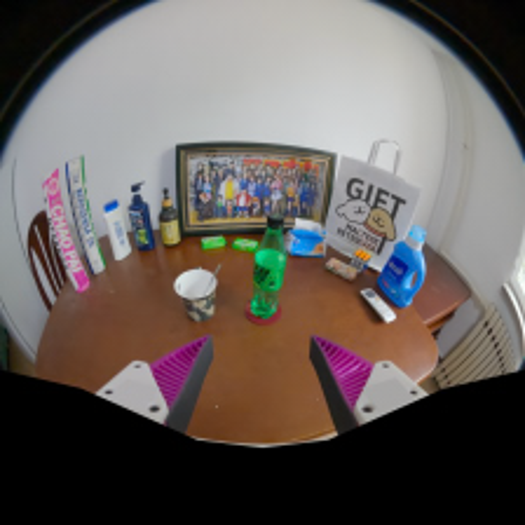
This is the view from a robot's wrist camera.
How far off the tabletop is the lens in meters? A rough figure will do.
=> It's 0.39 m up.
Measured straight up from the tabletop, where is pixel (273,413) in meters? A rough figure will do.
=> Its height is 0.00 m.
